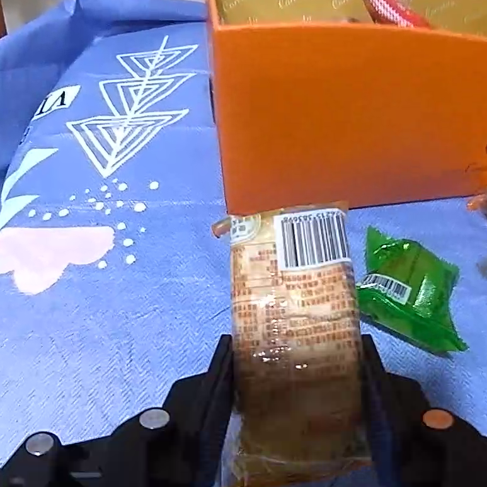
Which side of the image is free of the orange box at (402, 114), left or right?
left

If you stood where the camera is, facing the same way, which way, left or right, would you turn your head to look straight at the blue cloth at (99, 315)?
left

